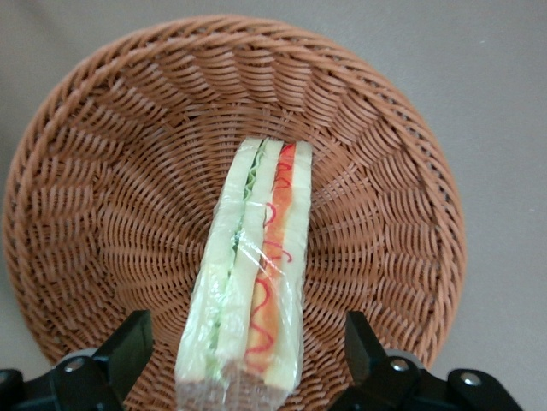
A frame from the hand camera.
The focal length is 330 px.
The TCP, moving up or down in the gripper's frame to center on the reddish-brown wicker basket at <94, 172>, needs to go 0.066m up.
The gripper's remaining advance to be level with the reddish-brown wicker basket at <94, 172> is 0.087m.
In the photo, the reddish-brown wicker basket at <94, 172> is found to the left of the gripper.
